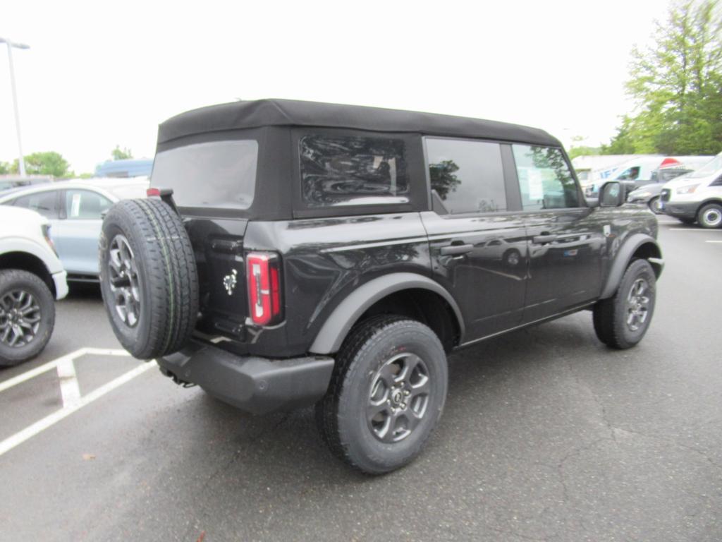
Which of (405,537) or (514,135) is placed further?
(514,135)

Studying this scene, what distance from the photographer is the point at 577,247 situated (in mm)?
3703

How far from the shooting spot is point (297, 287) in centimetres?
225

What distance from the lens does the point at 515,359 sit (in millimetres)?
4281

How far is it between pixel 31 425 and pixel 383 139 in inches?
115

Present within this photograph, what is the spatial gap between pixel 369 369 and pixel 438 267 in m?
0.72

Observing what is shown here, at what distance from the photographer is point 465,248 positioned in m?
2.92

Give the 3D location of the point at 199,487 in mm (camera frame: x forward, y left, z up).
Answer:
(2582, 834, -1113)

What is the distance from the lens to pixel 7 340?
428 centimetres

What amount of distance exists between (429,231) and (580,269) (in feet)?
5.34

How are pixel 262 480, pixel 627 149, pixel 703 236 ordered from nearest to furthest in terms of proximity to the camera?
pixel 262 480 → pixel 703 236 → pixel 627 149

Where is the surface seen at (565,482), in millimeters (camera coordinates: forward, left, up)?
(2551, -1039, -1075)

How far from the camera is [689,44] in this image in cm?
3148

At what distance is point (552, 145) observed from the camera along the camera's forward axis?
381 cm

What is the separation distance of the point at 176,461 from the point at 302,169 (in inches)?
70.4

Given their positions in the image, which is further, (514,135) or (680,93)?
(680,93)

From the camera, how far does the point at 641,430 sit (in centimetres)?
303

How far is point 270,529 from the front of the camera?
2266mm

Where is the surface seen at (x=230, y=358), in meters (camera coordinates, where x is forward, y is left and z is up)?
(2.39, 0.62, -0.42)

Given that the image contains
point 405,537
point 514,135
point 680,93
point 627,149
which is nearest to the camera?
point 405,537

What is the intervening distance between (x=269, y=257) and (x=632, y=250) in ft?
10.8

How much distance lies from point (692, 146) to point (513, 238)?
33.9 metres

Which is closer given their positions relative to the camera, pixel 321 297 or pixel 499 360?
pixel 321 297
